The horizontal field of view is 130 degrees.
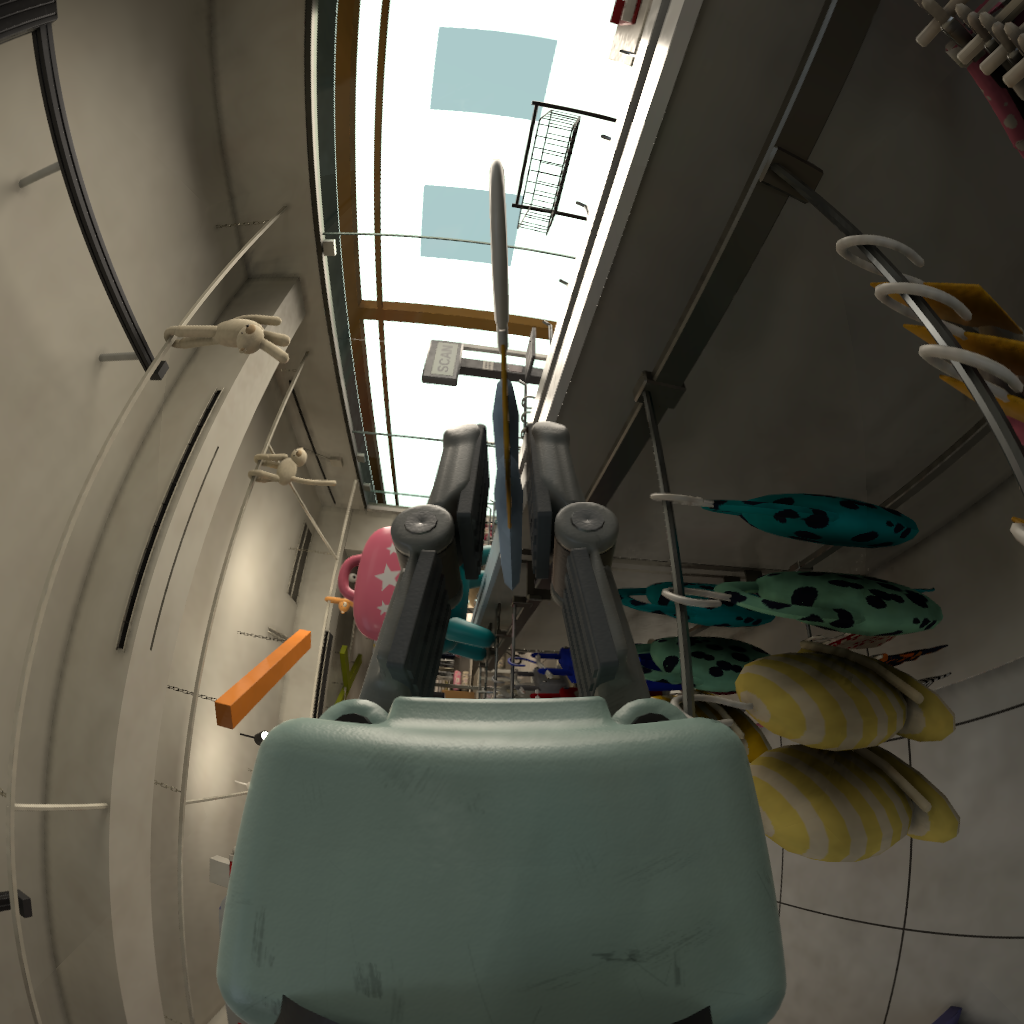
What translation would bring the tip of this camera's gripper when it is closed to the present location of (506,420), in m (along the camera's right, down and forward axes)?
(0.000, -0.016, -0.015)

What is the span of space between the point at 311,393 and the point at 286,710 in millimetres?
2825

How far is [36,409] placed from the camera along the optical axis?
87.9 centimetres

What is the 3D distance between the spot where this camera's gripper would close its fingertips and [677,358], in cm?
28.6

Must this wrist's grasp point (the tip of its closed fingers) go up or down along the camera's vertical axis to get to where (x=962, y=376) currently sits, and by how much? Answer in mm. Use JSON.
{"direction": "up", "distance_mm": 38}

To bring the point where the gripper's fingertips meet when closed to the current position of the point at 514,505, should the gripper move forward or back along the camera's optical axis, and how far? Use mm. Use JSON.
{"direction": "forward", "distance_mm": 43}

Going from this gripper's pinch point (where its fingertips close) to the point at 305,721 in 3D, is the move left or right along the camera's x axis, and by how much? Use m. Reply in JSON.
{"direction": "left", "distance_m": 0.028}

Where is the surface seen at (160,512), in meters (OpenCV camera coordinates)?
(-1.405, 0.002, 1.425)

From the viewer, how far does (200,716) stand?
2122 mm

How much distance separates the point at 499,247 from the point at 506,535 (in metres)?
0.131

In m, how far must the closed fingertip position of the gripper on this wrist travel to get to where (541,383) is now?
0.490

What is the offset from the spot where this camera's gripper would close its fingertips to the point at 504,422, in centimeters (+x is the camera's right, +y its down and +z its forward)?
(0.0, -1.5, -1.5)

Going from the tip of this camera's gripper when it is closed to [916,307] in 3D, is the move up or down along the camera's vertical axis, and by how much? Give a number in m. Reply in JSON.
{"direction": "up", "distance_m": 0.071}

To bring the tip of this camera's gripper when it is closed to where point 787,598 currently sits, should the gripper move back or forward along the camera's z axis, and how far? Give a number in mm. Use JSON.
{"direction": "forward", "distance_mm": 167}

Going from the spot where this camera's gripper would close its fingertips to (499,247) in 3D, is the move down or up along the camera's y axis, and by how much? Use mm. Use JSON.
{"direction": "up", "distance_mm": 44}

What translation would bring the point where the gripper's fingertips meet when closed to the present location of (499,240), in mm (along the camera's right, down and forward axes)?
(-1, -45, -57)

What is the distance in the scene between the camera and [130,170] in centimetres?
93.8

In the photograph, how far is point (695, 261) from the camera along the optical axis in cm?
33.5

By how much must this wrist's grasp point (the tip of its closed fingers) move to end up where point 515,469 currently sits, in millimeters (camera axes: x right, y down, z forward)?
(3, -8, 47)

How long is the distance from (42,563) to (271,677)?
4.701 feet
